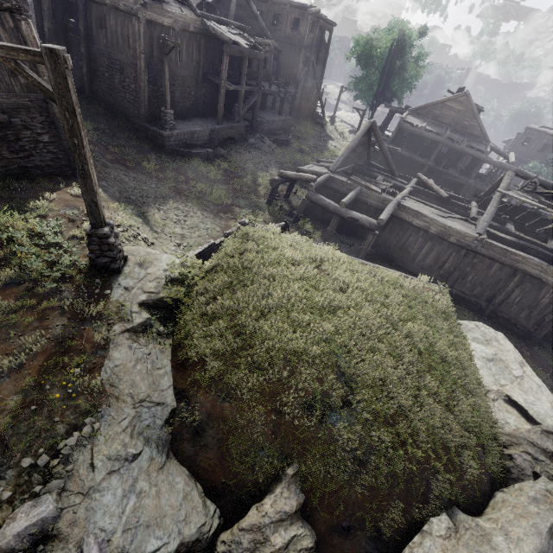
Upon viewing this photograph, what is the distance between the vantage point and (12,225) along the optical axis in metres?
7.98

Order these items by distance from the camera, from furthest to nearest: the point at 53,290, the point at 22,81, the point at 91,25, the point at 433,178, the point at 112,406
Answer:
the point at 433,178 > the point at 91,25 > the point at 22,81 > the point at 53,290 > the point at 112,406

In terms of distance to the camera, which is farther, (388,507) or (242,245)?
(242,245)

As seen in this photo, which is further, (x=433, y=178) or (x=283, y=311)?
(x=433, y=178)

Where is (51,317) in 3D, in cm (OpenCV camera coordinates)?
(-501, 91, 616)

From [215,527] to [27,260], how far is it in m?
7.00

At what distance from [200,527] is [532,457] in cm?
842

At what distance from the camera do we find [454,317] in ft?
29.9

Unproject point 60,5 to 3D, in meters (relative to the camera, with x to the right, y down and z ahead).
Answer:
(-13.45, -16.90, 17.25)

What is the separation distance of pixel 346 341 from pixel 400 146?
30.8m

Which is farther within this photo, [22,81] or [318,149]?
[318,149]

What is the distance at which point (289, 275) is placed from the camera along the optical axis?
8.01 m

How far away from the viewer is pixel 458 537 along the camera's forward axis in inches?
205

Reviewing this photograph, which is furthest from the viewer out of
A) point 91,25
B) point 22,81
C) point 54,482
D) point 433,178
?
point 433,178

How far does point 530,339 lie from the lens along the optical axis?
14.9 meters

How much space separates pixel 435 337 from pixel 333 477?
4732 mm

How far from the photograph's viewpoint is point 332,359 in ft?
21.4

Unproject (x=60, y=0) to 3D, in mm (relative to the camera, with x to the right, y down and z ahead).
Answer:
(-13393, -17083, 17109)

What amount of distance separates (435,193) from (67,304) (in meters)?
23.0

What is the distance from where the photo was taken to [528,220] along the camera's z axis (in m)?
19.7

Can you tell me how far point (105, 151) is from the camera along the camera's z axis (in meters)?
15.2

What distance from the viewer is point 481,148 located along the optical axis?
2658 cm

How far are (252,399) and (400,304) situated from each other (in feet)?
17.6
